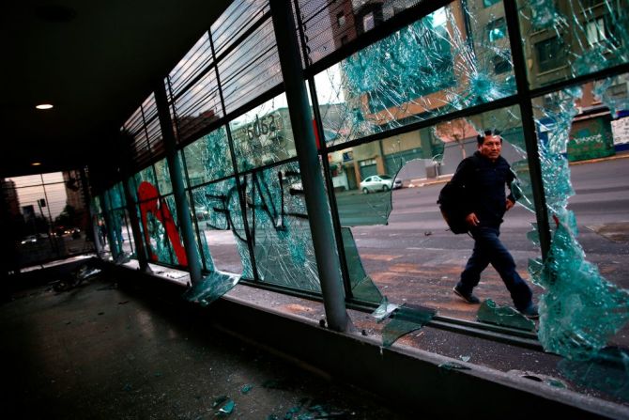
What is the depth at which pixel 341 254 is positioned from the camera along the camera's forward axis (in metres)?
3.00

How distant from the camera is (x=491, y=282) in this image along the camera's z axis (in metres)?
4.89

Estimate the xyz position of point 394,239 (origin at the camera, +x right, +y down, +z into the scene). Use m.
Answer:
(2.02, 0.73, 9.03)

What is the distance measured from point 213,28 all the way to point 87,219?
12.2 meters

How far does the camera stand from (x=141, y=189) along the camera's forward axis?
7.19m

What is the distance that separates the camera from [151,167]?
6461mm

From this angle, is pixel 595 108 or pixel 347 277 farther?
pixel 347 277

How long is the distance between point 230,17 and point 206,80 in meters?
0.93

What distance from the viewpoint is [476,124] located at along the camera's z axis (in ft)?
6.84

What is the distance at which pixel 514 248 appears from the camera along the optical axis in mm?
6266

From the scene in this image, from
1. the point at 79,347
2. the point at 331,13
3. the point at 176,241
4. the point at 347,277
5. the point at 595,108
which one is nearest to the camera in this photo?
the point at 595,108

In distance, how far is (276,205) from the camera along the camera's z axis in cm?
365

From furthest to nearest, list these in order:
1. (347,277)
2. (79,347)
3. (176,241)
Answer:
(176,241) > (79,347) > (347,277)

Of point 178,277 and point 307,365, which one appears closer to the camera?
point 307,365

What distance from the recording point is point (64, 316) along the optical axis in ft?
23.5

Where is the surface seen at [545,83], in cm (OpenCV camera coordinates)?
(110, -60, 170)

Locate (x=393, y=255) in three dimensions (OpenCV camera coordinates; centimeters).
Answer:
(165, 94, 746)

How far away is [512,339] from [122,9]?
368 cm

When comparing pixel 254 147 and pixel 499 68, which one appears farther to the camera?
pixel 254 147

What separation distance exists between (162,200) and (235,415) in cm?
449

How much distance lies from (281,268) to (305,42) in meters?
2.19

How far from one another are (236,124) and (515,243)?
215 inches

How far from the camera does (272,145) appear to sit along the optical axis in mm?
3564
